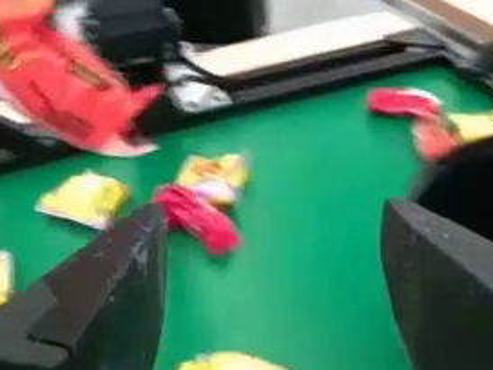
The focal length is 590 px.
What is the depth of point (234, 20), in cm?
265.6
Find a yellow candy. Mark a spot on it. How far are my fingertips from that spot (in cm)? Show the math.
Where the fingertips would meet: pixel (270, 234), depth ≈ 10.9 cm
Yellow candy: pixel (212, 176), depth ≈ 55.8 cm
Forward = object depth − fingertip depth = 55.8 − 10.9 = 44.9 cm
Right of the fingertips ≈ -1.1 cm
Down from the fingertips ≈ 2.2 cm
Total distance = √(forward² + right² + down²) = √(44.9² + (-1.1)² + 2.2²) = 45.0 cm
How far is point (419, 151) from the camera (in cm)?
58.4
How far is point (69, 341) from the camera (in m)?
0.063
